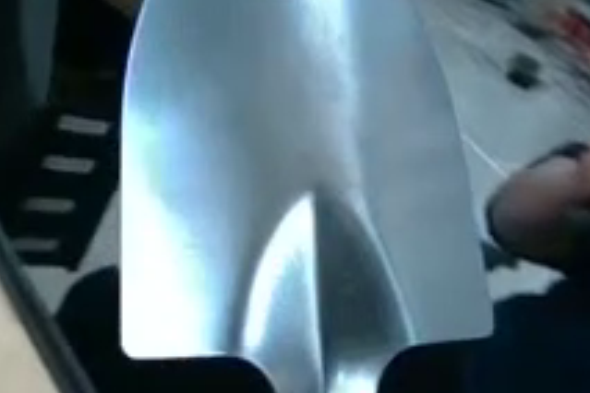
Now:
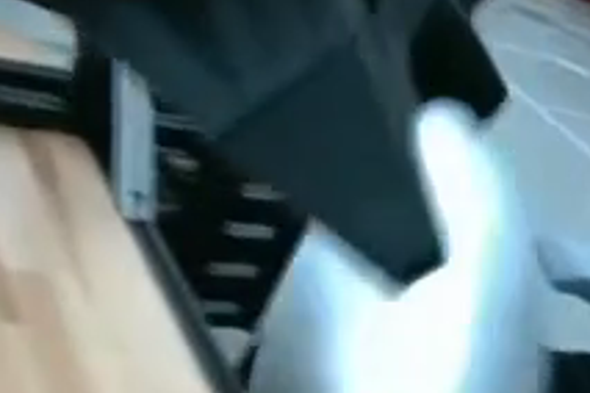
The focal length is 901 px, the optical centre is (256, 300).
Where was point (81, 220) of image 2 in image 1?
out of view
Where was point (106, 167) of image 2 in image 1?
out of view
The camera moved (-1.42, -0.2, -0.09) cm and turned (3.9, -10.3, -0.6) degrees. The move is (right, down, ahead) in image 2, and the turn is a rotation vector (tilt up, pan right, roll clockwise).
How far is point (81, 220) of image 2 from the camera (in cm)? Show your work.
In image 1: out of view, so can't triangulate
Estimated depth: about 60.1 cm
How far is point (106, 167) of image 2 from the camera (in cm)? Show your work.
In image 1: out of view, so can't triangulate
Estimated depth: about 67.0 cm
